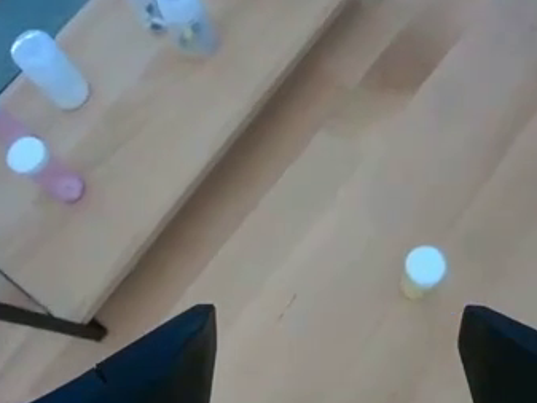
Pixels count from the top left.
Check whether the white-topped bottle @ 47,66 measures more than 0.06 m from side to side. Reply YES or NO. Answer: NO.
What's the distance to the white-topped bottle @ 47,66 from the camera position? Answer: 0.39 m.
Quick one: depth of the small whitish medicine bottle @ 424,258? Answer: 0.34 m.
